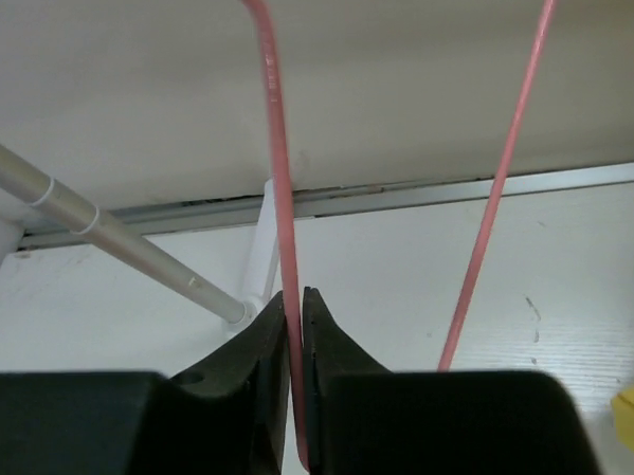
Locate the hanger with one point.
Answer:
(279, 199)

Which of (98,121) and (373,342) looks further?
(98,121)

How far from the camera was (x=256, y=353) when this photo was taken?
0.087 m

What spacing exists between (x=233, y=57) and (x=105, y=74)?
14.1 centimetres

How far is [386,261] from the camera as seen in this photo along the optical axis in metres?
0.455

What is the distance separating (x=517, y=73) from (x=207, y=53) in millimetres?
280

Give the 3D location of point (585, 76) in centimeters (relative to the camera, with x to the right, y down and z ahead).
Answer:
(23.6, -14.1, 36.7)

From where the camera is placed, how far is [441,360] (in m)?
0.379

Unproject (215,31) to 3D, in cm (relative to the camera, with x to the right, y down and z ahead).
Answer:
(-8.9, -18.1, 36.7)

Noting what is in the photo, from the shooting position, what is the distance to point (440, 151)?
47.2cm

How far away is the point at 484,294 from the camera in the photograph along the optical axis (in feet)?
1.314

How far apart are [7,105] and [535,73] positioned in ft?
1.845

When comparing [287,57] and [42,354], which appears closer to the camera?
[287,57]

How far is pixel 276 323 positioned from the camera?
0.108 meters

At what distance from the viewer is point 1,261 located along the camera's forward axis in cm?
73.8

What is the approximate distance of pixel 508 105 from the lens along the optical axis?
0.404 m

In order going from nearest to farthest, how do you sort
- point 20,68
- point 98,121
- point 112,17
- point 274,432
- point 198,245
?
point 274,432
point 112,17
point 20,68
point 98,121
point 198,245

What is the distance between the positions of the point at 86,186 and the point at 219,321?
32.3cm
